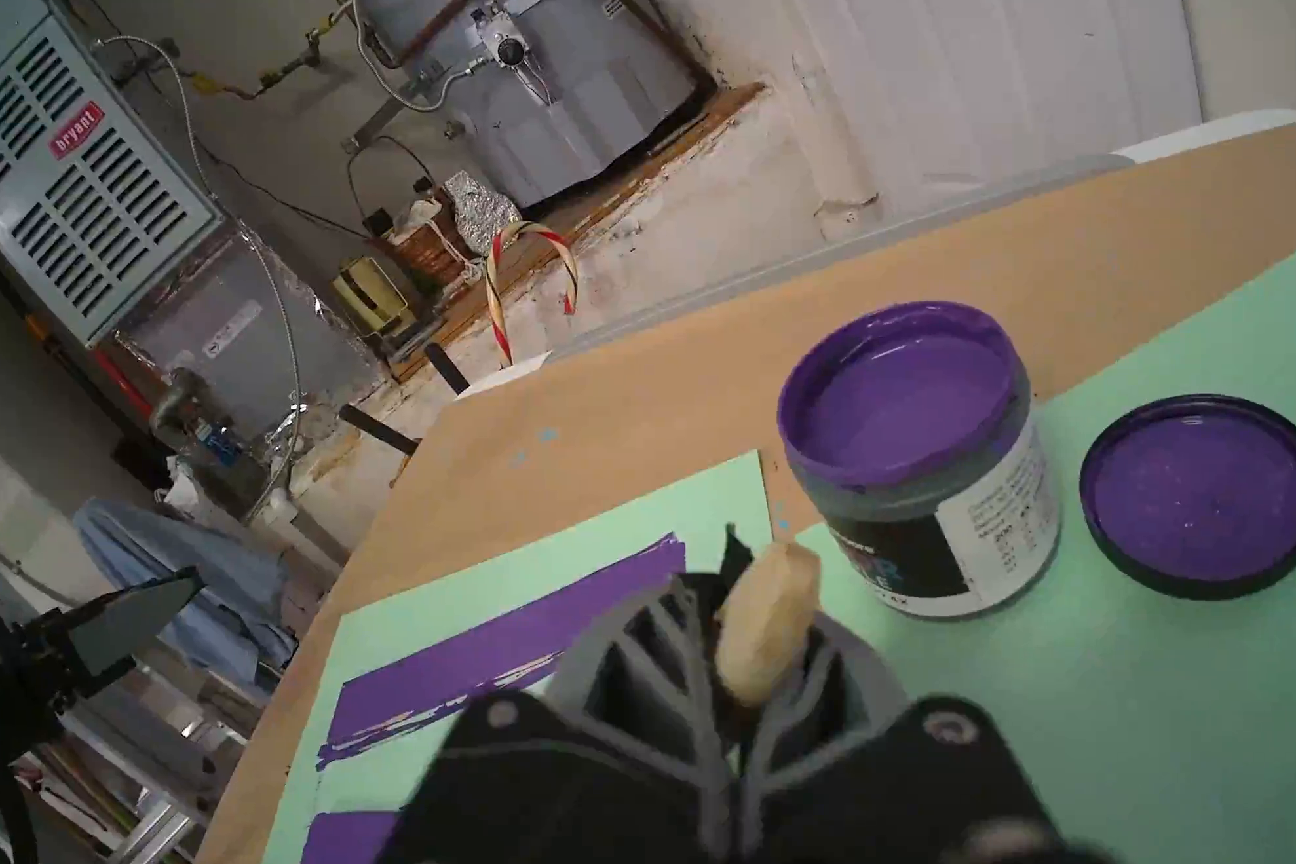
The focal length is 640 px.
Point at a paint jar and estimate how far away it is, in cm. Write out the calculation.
Location: (907, 424)
Edges: (875, 312), (968, 613)
Apparent size = sqrt((968 - 875)^2 + (613 - 312)^2) = 315 px
Real size: about 9.8 cm
Depth = focal length * real size / apparent size = 640 * 9.8 / 315 = 19.9 cm
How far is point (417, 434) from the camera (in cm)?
132.4
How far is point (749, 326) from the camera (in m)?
0.39
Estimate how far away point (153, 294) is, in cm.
111.8
